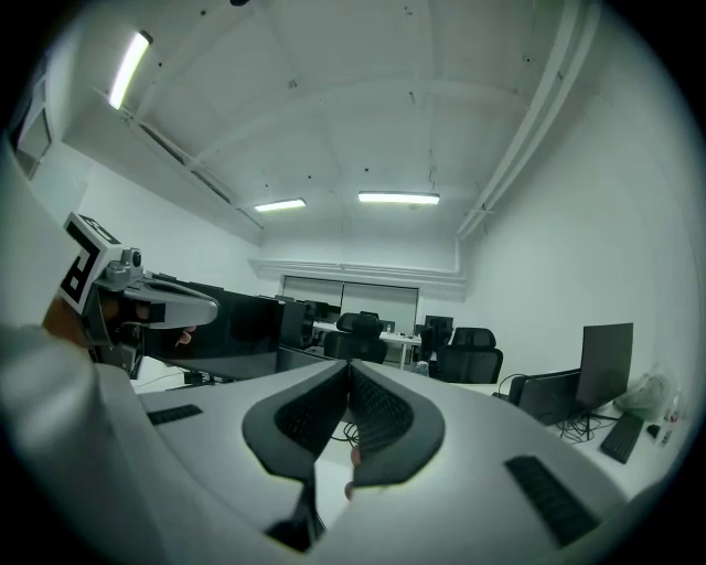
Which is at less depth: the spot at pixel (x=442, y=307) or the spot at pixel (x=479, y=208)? Going with the spot at pixel (x=479, y=208).
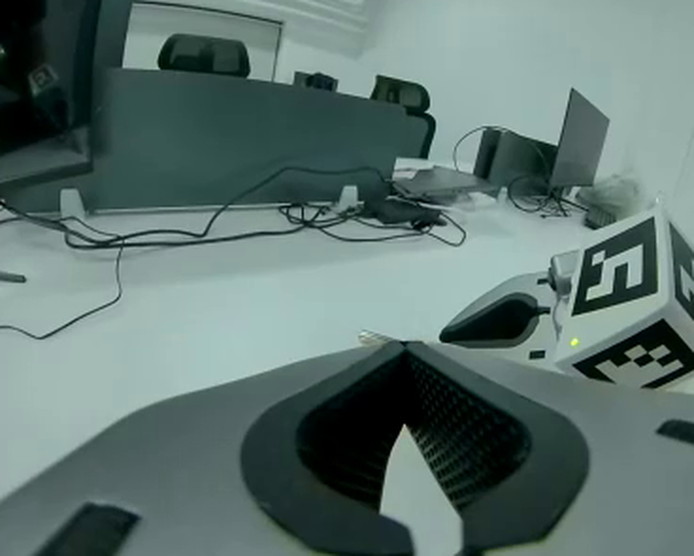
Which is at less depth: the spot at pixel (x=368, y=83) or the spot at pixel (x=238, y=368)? Going with the spot at pixel (x=238, y=368).
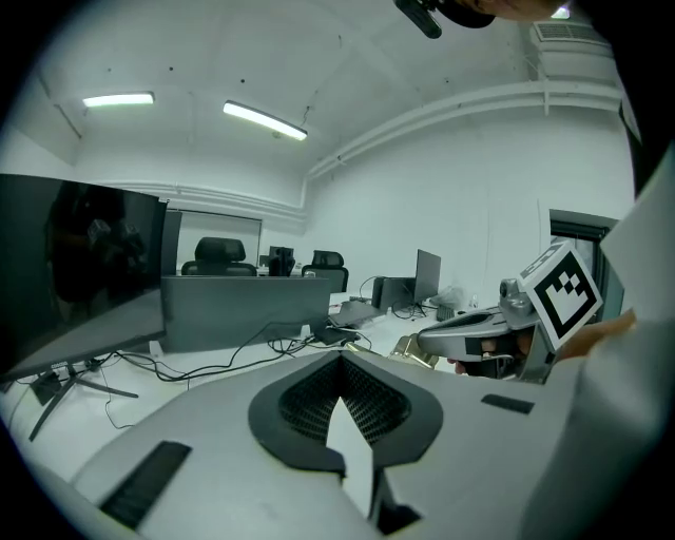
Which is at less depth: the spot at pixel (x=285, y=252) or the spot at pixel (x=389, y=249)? Going with the spot at pixel (x=389, y=249).
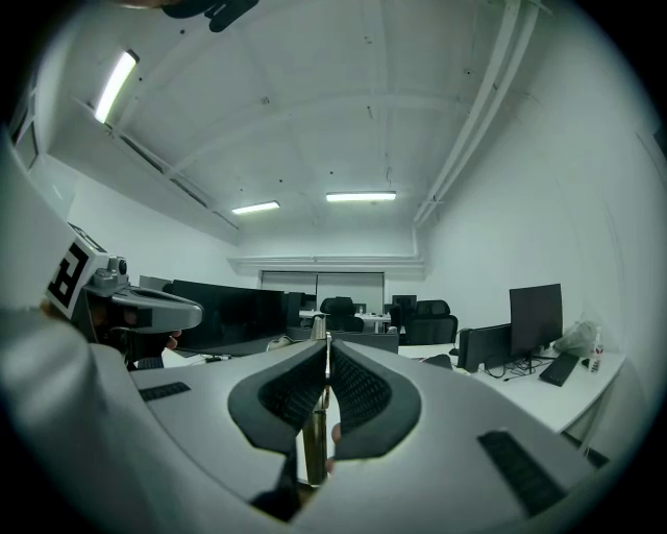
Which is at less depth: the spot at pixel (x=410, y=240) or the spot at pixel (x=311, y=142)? Going with the spot at pixel (x=311, y=142).
